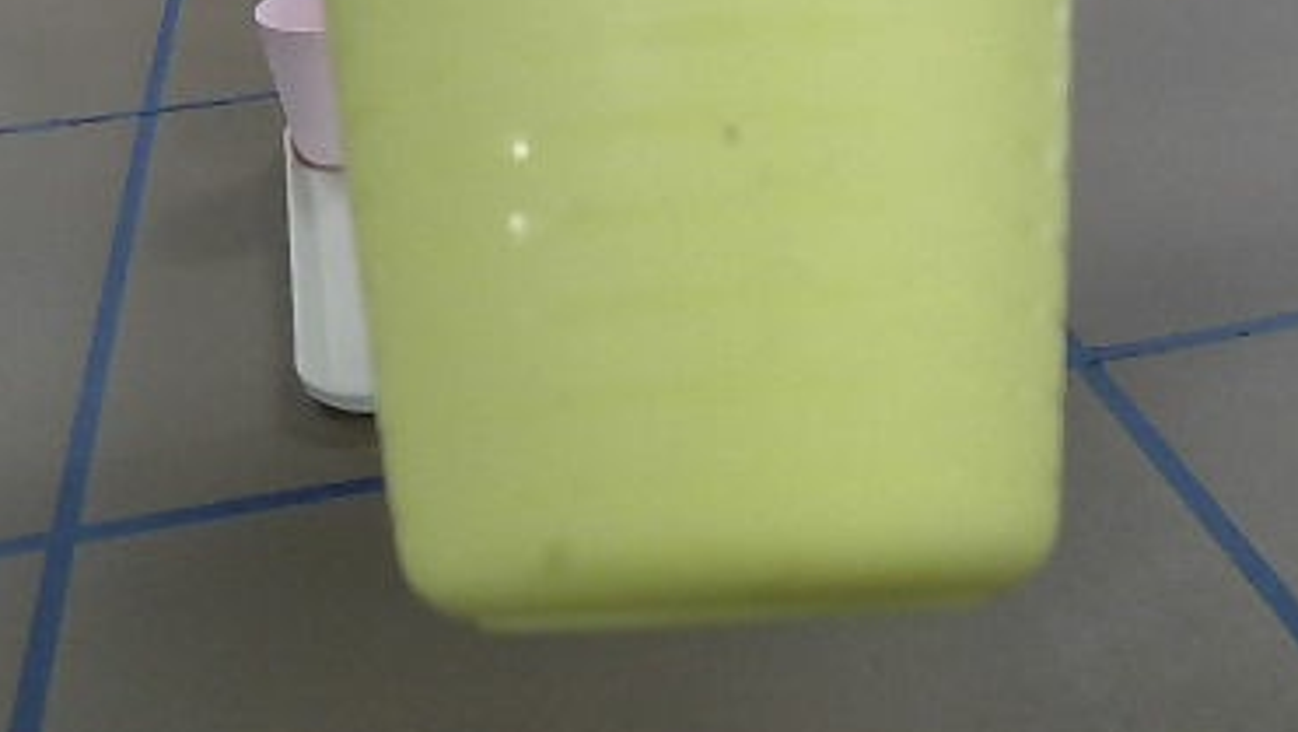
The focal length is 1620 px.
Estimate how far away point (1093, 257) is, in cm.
72.9
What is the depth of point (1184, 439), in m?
0.603
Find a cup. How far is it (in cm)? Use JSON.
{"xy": [687, 187], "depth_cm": 14.9}
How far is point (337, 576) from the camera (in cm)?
56.7
